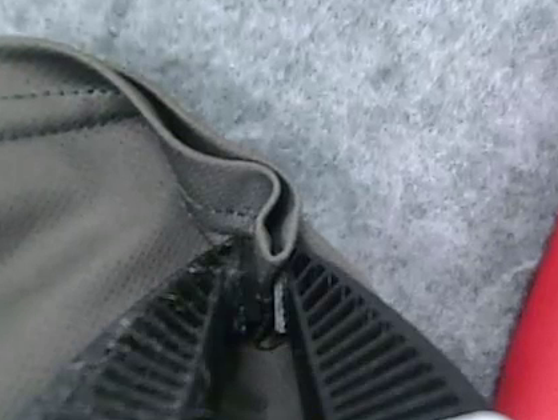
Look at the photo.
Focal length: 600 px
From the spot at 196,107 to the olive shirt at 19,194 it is 3.8 centimetres.
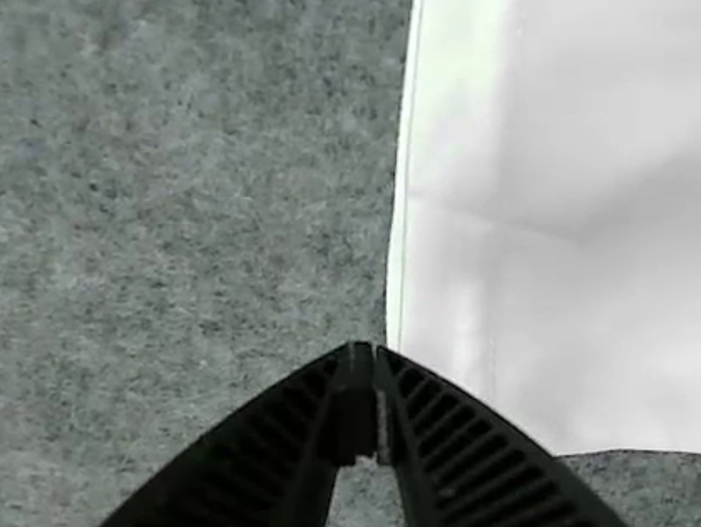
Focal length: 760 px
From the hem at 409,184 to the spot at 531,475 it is 7.8 centimetres.
